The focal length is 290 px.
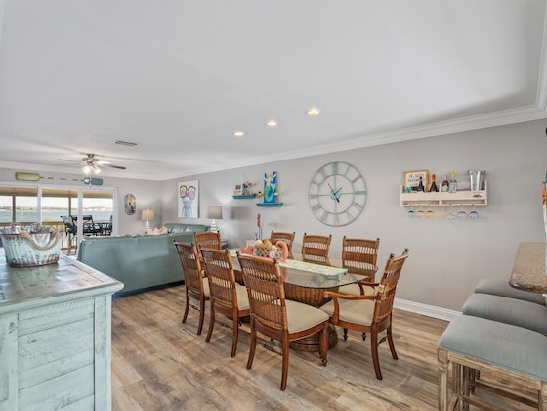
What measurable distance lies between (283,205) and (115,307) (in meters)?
3.08

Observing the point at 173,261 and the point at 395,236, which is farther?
the point at 173,261

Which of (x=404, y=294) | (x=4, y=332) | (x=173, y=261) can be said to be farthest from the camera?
(x=173, y=261)

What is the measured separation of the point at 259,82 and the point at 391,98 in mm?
1265

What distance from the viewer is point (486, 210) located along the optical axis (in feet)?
10.9

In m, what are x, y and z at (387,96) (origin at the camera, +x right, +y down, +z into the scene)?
(1.04, -1.00, 2.69)

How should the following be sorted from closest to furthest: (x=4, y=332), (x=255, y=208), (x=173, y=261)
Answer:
(x=4, y=332) < (x=173, y=261) < (x=255, y=208)

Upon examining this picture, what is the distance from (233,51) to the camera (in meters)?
1.90

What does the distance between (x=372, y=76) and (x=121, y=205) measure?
7.51 metres

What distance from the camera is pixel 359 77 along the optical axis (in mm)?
2309

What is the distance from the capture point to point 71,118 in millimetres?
3211

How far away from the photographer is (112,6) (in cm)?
145

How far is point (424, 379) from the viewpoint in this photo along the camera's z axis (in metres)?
2.32

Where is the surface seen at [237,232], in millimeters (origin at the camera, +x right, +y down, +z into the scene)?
(-787, 585, 6231)

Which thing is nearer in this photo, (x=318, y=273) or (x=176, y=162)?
(x=318, y=273)

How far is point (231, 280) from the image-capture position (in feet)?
8.39

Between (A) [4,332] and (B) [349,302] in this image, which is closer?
(A) [4,332]

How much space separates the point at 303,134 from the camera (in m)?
4.02

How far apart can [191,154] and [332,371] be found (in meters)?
4.22

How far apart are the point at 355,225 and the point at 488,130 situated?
1935mm

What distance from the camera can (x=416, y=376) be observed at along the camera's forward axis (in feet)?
7.74

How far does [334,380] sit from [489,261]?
7.56 ft

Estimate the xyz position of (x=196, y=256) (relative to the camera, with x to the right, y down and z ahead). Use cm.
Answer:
(-80, 53, 296)
